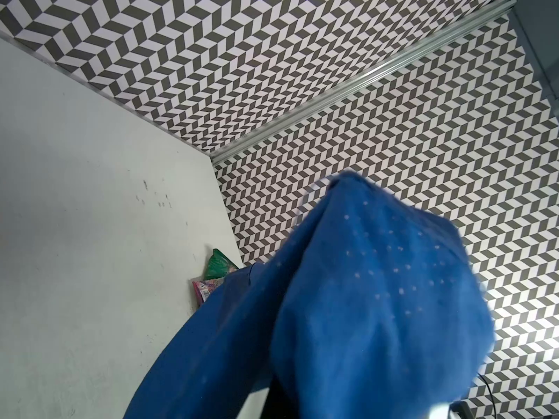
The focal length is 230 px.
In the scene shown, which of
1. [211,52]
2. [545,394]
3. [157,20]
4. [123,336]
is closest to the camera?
[123,336]

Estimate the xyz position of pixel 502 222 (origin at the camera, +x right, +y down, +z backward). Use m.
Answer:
(0.615, 0.033, -0.658)

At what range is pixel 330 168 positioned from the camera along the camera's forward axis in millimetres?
775

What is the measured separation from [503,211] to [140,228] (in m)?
0.907

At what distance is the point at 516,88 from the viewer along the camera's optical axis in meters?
0.668

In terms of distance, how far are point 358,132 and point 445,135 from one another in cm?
23.9

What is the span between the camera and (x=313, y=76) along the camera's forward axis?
2.222 feet

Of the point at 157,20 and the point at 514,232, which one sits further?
the point at 514,232

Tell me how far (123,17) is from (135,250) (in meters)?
0.351

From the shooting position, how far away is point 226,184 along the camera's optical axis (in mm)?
845

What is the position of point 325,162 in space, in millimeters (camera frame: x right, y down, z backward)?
(152, -141, -777)

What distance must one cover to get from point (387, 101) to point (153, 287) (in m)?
0.782

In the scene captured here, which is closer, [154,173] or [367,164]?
[154,173]

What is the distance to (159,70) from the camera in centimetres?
47.5

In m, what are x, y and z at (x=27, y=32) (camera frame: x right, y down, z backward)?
(-0.368, -0.241, -0.346)

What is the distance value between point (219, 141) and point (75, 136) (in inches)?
17.84

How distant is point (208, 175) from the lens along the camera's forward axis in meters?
0.805

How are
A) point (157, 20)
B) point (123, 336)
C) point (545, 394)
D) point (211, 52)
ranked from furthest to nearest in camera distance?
point (545, 394) > point (211, 52) > point (157, 20) > point (123, 336)

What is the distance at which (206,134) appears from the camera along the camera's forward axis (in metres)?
0.742

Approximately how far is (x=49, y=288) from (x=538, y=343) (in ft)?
3.477

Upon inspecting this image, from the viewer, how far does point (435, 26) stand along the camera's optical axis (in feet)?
2.233

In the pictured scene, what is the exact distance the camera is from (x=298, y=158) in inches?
31.27

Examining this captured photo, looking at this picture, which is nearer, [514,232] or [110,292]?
[110,292]
